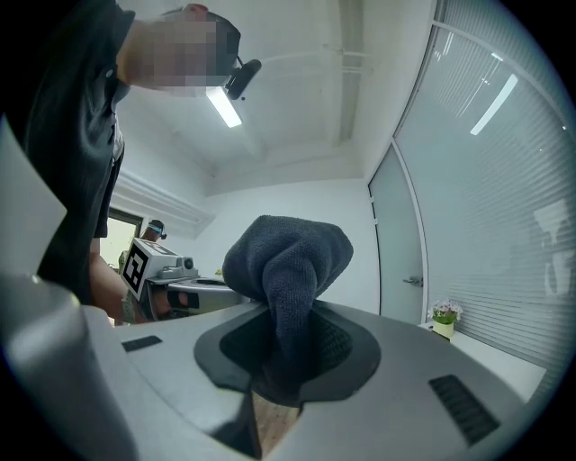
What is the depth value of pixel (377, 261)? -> 159.3 centimetres
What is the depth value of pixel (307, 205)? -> 199.0 centimetres
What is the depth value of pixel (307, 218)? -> 195.3 centimetres
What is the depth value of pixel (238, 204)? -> 231.0 centimetres
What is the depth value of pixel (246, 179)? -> 244.8 centimetres
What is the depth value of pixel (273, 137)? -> 218.2 centimetres
